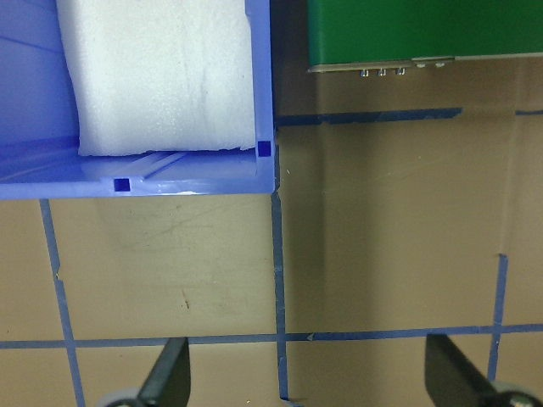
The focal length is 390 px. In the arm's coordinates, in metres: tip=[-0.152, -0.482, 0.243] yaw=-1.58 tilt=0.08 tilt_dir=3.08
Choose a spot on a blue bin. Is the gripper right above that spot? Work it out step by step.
Blue bin: pixel (42, 165)
Spot straight below the gripper: (288, 212)
Offset right in the picture ≈ -0.198 m
Offset up in the picture ≈ 0.062 m
Picture right, in the arm's axes = (cos(yaw), sin(yaw)) = (cos(-1.58), sin(-1.58)) = (-0.009, -1.000)
Picture up, in the arm's axes = (-sin(yaw), cos(yaw)) = (1.000, -0.009)
Move = offset right * picture right + offset up * picture up = -0.198 * (-0.009, -1.000) + 0.062 * (1.000, -0.009) = (0.064, 0.197) m
Target = tip + move = (-0.152, -0.482) + (0.064, 0.197) = (-0.088, -0.285) m
Length of the move = sqrt(0.064^2 + 0.197^2) = 0.207 m
Lined up (within 0.02 m)? 0.207 >= 0.02, so no
